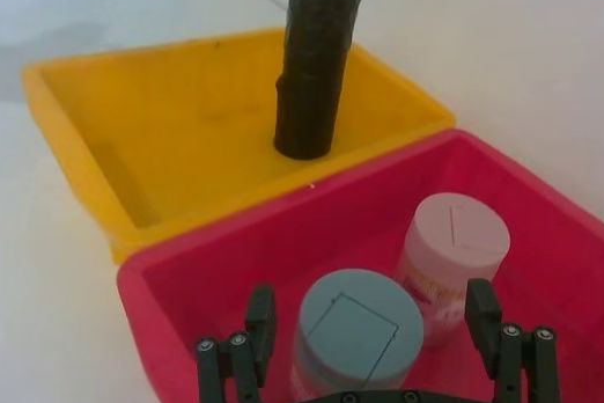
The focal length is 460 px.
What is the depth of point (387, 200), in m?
0.304
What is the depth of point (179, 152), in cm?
35.5
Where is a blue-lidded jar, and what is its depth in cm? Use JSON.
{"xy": [359, 338], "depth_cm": 17.2}
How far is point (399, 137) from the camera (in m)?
0.303
